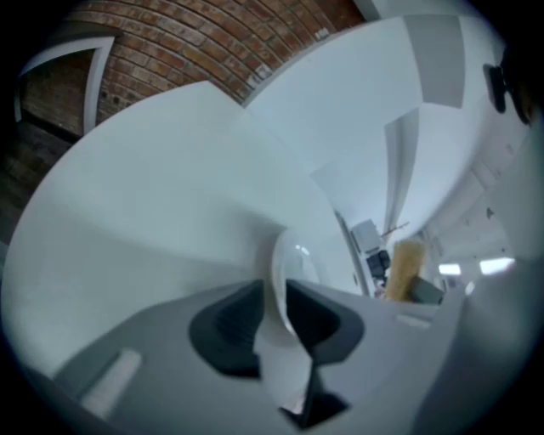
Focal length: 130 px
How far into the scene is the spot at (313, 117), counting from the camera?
about 37.6 centimetres
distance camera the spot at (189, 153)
about 10.6 centimetres
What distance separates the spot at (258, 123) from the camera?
about 35.6 centimetres
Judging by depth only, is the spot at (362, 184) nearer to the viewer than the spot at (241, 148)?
no
